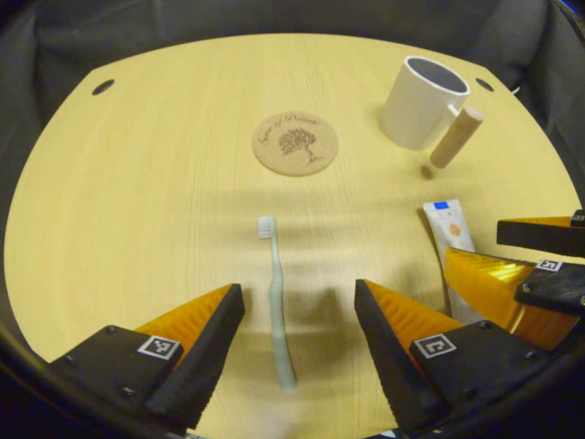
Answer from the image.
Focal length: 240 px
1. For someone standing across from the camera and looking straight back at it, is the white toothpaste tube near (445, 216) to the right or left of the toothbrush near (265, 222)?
left
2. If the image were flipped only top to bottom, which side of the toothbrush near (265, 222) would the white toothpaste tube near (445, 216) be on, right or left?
right
